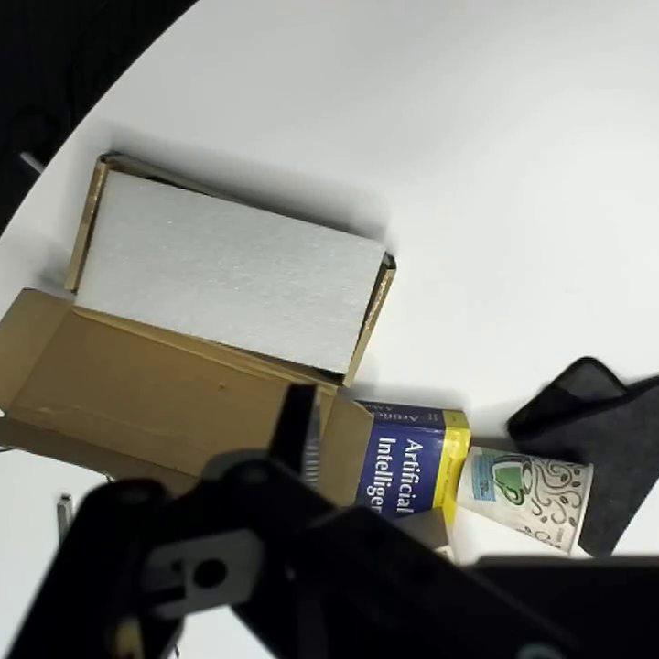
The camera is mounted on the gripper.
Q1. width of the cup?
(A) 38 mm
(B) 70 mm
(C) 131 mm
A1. (B) 70 mm

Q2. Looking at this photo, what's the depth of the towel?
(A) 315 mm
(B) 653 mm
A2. (B) 653 mm

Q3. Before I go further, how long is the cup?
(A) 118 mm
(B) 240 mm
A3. (A) 118 mm

